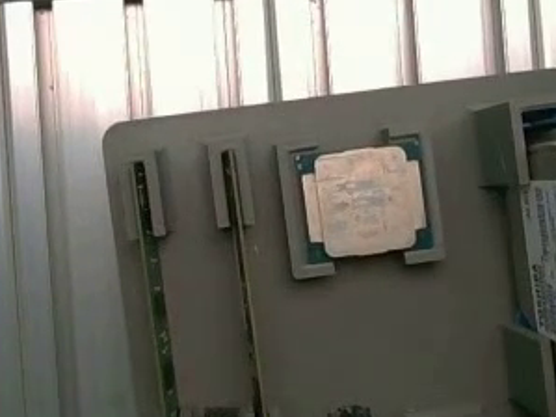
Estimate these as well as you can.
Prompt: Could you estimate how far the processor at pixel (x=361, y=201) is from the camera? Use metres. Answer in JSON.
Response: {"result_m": 0.305}

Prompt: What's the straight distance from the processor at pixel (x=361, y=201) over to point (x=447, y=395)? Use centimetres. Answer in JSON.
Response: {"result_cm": 9.4}

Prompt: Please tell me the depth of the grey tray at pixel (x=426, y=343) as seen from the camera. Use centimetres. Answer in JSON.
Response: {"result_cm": 32.2}

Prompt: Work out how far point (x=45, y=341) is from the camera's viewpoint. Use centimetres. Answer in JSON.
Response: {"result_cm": 31.6}

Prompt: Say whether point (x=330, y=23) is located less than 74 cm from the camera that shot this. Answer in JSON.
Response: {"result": true}

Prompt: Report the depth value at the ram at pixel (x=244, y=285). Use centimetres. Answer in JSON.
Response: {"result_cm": 29.6}

